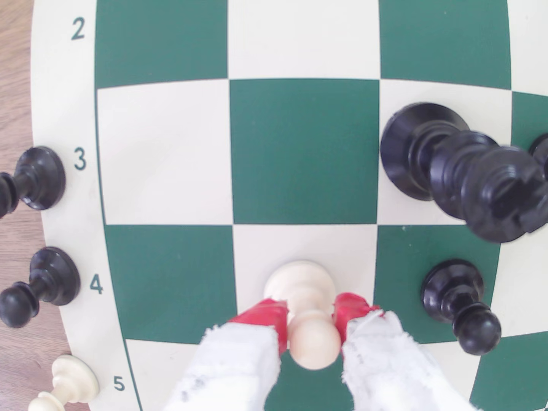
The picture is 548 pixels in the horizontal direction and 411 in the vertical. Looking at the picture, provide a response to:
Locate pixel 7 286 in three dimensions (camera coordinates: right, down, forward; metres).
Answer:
(-0.093, 0.027, 0.134)

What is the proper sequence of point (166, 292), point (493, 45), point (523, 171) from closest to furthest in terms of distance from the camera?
point (523, 171), point (493, 45), point (166, 292)

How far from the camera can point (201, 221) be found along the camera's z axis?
0.122m

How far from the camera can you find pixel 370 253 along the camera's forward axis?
12.2cm

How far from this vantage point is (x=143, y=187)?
121 millimetres

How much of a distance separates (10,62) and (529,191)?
13.6cm

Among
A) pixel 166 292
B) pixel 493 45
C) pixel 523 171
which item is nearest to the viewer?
pixel 523 171

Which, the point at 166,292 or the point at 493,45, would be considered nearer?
the point at 493,45

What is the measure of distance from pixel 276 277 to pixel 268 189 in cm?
2.3

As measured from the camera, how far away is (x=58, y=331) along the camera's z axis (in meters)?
0.137

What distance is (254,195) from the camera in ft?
0.393

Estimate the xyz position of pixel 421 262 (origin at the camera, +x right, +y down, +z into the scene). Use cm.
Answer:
(4.0, 1.6, 12.2)

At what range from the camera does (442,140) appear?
0.083 metres

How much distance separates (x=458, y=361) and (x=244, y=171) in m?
0.087

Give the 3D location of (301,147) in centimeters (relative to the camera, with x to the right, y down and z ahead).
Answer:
(0.7, -1.4, 11.6)

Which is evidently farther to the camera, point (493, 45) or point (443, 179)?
point (493, 45)

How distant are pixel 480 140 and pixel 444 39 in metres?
0.043

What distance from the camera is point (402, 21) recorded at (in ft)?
0.346

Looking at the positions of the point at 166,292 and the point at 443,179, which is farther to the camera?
the point at 166,292

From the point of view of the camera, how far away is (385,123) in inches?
4.45

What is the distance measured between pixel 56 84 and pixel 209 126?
0.048 m

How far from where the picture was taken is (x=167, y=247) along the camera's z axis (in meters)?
0.125
